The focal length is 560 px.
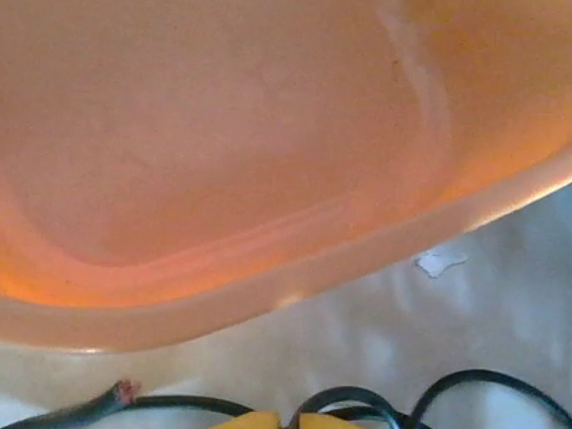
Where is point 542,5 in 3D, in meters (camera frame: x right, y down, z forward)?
(0.063, -0.052, 0.140)

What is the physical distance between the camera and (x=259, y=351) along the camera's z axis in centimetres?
14.3

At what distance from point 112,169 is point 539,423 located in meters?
0.137

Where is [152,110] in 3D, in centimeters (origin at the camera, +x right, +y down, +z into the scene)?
(-3.6, -2.8, 15.2)

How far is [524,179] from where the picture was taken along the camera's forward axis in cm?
9.9

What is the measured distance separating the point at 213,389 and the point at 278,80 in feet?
0.288

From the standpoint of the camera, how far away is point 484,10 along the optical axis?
0.516 ft

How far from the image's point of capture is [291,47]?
169 mm

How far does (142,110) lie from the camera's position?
151 mm

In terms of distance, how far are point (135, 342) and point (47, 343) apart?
0.011 metres

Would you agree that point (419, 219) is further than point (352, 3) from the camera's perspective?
No

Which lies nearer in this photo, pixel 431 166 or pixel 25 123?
pixel 25 123

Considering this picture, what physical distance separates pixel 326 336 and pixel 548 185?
0.071m

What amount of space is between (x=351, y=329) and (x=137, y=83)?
0.088 metres

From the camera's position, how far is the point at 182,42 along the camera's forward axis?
0.160 meters

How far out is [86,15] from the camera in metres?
0.155

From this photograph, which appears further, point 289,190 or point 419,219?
point 289,190

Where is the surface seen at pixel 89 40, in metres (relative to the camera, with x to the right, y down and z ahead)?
(-0.053, -0.047, 0.153)

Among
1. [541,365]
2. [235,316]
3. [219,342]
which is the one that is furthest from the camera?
[541,365]

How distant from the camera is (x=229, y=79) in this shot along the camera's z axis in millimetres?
161

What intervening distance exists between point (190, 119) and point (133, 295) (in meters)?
0.051

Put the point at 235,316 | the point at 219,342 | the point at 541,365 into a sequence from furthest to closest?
the point at 541,365 → the point at 219,342 → the point at 235,316

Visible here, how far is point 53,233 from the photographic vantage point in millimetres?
135
